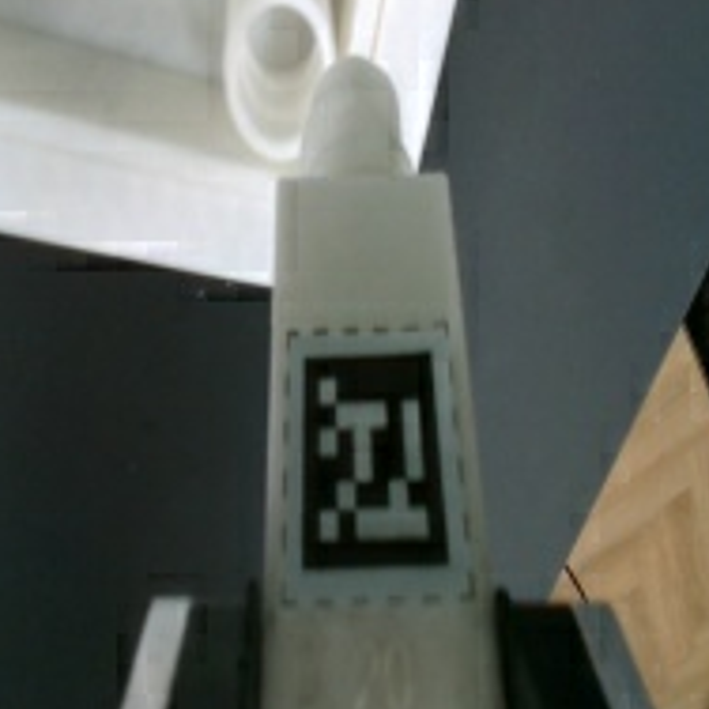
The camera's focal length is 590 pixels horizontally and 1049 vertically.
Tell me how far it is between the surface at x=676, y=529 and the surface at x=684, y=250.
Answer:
1.551 metres.
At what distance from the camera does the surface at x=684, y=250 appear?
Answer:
0.257 metres.
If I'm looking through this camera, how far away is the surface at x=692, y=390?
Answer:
1.405 metres.
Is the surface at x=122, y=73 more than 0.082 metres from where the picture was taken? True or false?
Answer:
True.
